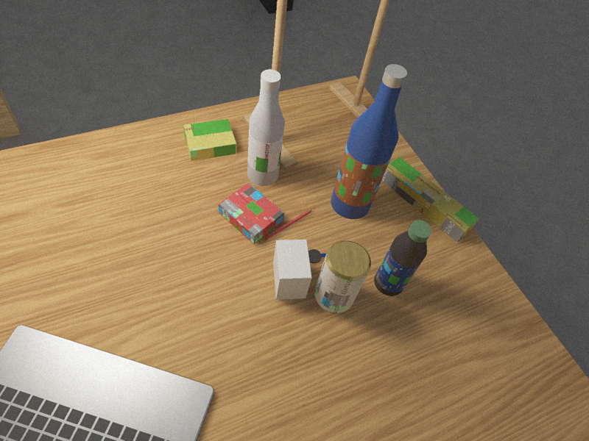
Query: What's farther from the viewpoint: pixel (414, 246) or the key near (315, 256)?
Result: The key near (315, 256)
Query: Using depth, how far is the box near (210, 140) from the bottle near (369, 149)?
Result: 335 mm
Query: Which would the camera see as farther away: the bottle near (369, 149) or the box near (210, 140)?
Result: The box
Query: Which lies at the greater depth: pixel (392, 169) or pixel (335, 283)?
Result: Pixel (392, 169)
Query: Would pixel (255, 126) be farther from the viewpoint than pixel (528, 223)? Yes or no?
Result: No
